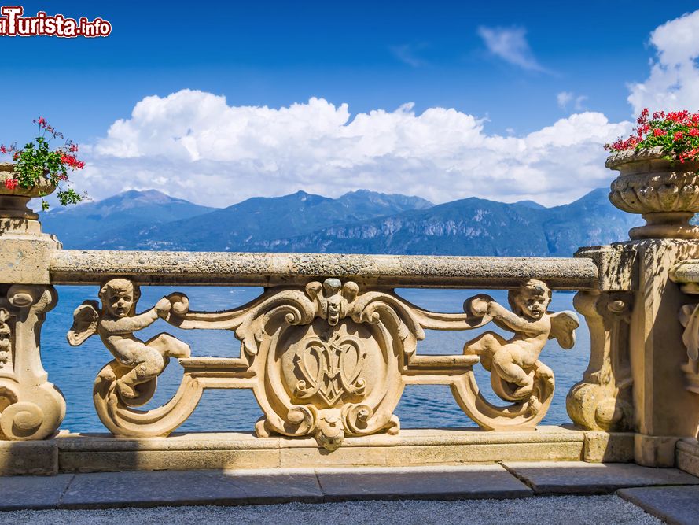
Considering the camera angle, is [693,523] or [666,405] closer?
[693,523]

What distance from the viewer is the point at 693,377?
15.7 feet

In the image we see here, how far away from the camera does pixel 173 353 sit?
4.54 metres

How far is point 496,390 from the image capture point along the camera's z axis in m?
4.91

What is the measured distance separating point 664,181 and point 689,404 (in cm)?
140

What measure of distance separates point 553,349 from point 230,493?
2301 centimetres

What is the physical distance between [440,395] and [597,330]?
496 inches

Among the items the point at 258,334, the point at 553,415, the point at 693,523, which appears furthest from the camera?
the point at 553,415

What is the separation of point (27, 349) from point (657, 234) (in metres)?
3.92

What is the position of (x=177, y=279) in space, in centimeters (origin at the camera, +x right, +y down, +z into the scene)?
(-99, 10, 446)

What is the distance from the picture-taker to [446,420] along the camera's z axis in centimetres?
1472

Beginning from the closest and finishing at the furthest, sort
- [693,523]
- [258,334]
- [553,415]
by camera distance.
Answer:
[693,523] → [258,334] → [553,415]

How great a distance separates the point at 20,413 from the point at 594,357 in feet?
11.6

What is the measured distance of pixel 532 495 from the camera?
4235 mm

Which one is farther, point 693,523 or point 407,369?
point 407,369

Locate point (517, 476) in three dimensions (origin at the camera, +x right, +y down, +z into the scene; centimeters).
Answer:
(97, 123, 448)

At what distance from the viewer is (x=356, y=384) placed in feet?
15.3

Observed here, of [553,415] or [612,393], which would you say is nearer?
[612,393]

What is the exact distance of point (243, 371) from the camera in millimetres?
4596

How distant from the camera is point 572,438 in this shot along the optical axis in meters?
4.87

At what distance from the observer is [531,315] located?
4.85 metres

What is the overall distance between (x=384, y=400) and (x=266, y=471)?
0.82 metres

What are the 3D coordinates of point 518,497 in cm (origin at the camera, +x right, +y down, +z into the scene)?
(92, 127, 422)
